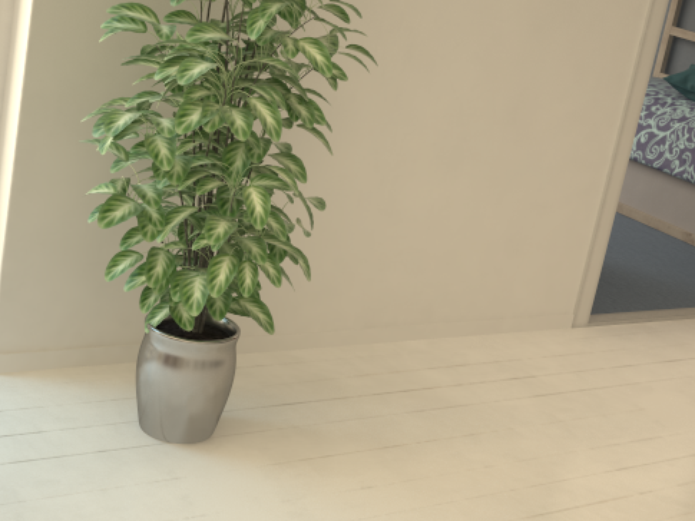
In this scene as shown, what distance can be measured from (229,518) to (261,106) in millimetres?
721

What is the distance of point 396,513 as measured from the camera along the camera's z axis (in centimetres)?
238

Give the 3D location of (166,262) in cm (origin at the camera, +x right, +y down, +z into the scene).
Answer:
(-32, 0, 233)

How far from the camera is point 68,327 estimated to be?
273 cm

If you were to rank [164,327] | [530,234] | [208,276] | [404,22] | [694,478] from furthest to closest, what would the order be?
[530,234]
[404,22]
[694,478]
[164,327]
[208,276]

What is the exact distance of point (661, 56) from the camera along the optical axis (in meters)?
6.13

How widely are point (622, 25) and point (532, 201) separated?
530 millimetres

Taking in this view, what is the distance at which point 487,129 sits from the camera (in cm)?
320

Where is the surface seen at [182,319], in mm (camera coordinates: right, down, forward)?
(-302, 110, 2401)

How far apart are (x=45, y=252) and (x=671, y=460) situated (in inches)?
56.5

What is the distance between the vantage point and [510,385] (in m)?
3.11

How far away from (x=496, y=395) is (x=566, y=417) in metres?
0.18

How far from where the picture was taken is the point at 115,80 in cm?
260

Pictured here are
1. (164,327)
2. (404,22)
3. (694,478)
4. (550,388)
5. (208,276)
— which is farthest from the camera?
(550,388)

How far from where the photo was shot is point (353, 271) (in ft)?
10.2

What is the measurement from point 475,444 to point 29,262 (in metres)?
1.00

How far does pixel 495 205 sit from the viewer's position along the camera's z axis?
130 inches

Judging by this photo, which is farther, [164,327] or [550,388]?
[550,388]

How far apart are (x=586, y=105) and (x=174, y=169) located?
1511 mm

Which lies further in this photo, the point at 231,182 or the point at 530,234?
the point at 530,234

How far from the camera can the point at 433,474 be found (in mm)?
2562

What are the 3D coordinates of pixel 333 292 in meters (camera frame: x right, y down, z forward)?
(-0.03, 0.08, 3.10)
